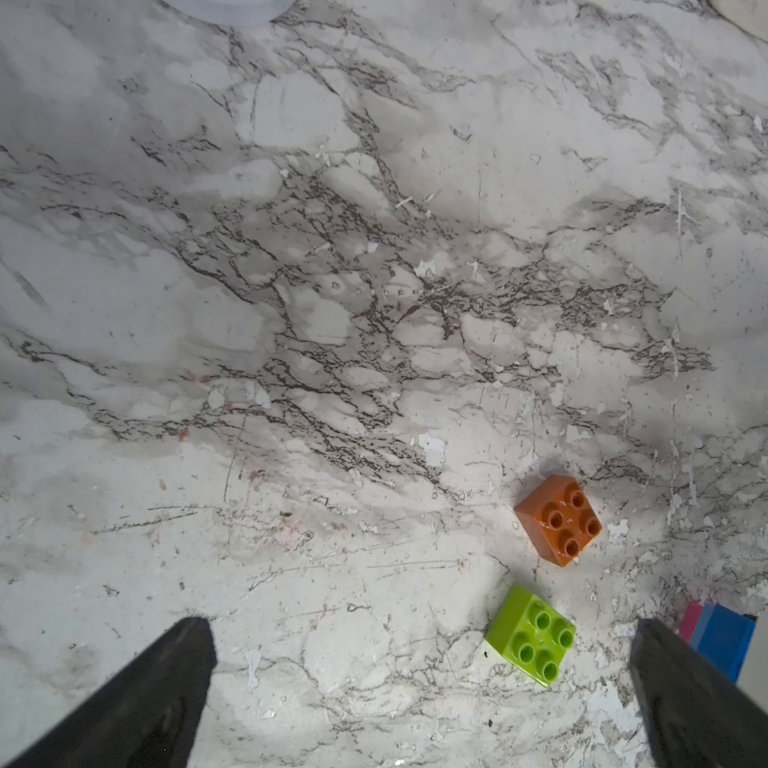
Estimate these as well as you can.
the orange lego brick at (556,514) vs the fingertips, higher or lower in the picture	higher
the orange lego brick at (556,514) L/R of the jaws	right
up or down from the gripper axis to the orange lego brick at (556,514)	down
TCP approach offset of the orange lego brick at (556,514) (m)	0.107
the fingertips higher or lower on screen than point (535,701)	higher
